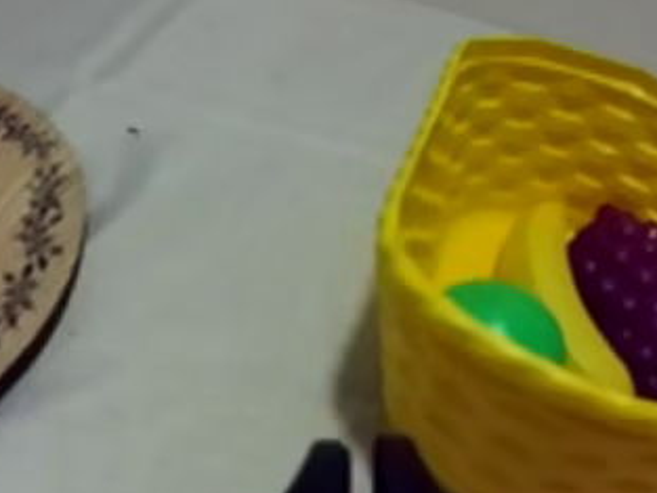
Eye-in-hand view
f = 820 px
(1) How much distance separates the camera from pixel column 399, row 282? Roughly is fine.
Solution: 0.25 m
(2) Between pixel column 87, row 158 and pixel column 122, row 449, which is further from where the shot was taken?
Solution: Pixel column 87, row 158
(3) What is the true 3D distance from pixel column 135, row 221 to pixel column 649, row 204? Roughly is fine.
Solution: 0.27 m
